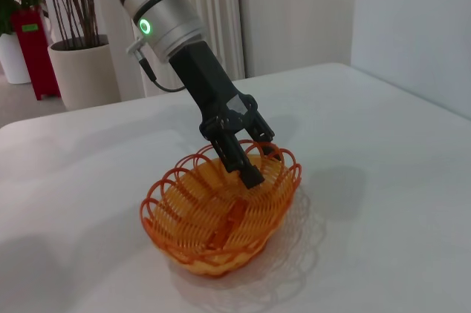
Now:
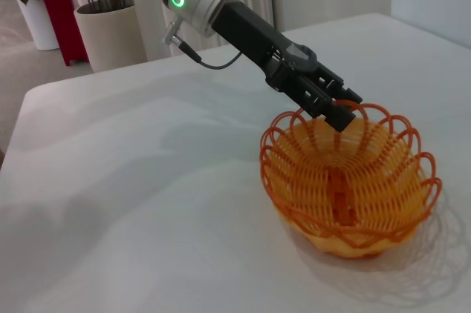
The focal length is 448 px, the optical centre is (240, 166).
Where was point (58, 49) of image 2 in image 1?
[29, 83]
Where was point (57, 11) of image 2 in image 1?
[30, 47]
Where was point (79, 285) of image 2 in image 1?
out of view
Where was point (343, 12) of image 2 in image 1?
[309, 58]
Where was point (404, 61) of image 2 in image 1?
[360, 109]
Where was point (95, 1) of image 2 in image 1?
[69, 38]
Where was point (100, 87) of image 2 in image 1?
[72, 126]
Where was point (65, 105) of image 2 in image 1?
[35, 143]
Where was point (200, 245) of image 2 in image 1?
[165, 283]
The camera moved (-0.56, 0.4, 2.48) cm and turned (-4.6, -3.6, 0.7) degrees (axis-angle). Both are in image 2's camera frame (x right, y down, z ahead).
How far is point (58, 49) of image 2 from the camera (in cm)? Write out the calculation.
Same point in image 1: (29, 83)
Lens distortion: small
With the camera's turn undone = (29, 83) rotated by (4.6, 3.6, -0.7) degrees = (58, 50)
Shift in y = 50 - 49 = 1 px, too small to triangulate
Estimated depth: about 275.5 cm
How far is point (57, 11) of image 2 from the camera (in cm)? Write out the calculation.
Same point in image 1: (30, 47)
Lens distortion: small
With the camera's turn undone = (30, 47) rotated by (4.6, 3.6, -0.7) degrees = (57, 14)
Shift in y = 14 - 11 = 3 px, too small to triangulate
Estimated depth: about 241.3 cm
